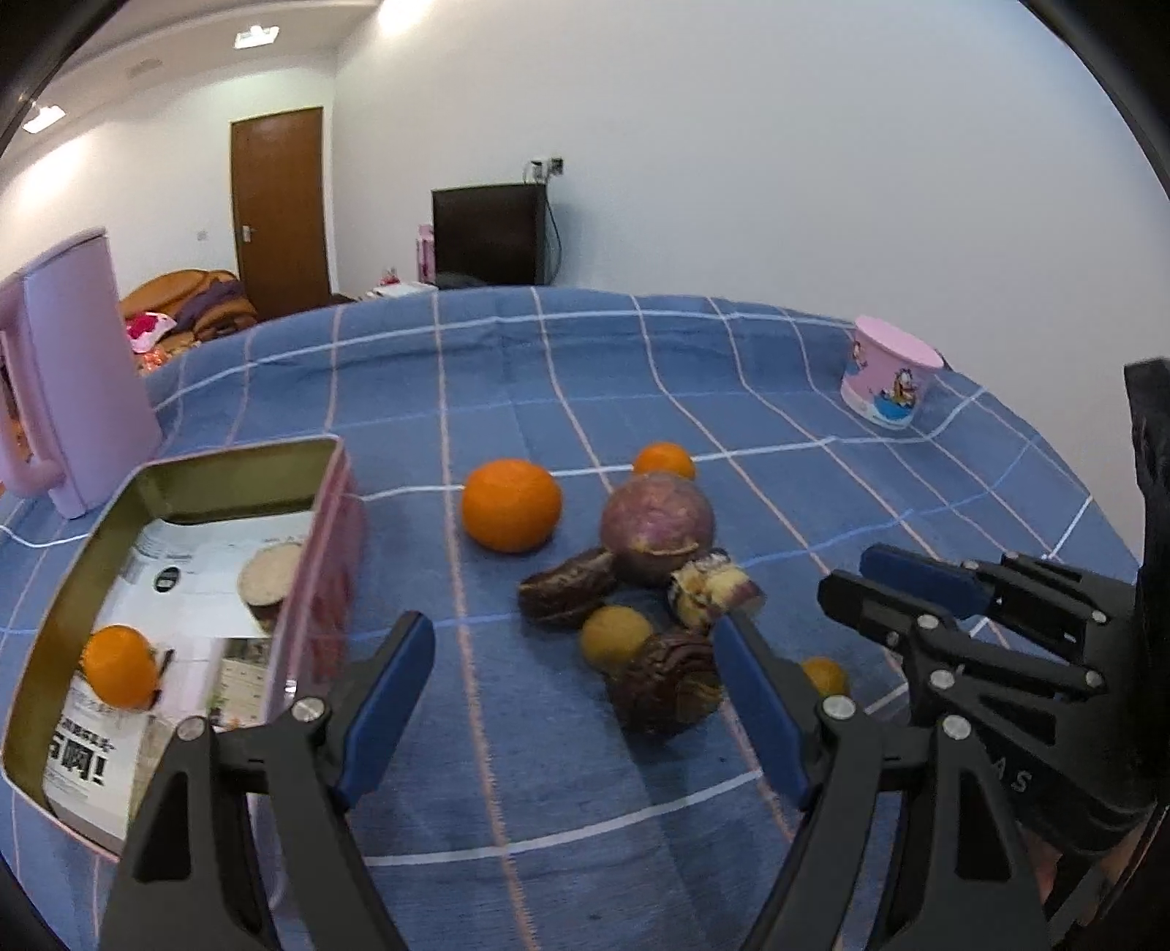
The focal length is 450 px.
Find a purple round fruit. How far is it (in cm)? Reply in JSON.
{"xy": [659, 519], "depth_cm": 16.9}
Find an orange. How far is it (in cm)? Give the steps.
Position in the image: (510, 497)
Edge pixels: (462, 501), (560, 511)
Apparent size = sqrt((560 - 462)^2 + (511 - 501)^2) = 99 px
Actual size: about 4.4 cm
Distance = focal length * actual size / apparent size = 450 * 4.4 / 99 = 20.0 cm
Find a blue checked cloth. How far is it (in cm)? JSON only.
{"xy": [518, 824], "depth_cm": 11.0}
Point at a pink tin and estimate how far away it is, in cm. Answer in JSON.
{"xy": [891, 368], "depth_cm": 31.8}
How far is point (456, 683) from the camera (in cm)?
14.9
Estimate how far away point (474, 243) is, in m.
1.596
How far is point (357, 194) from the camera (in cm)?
255.9
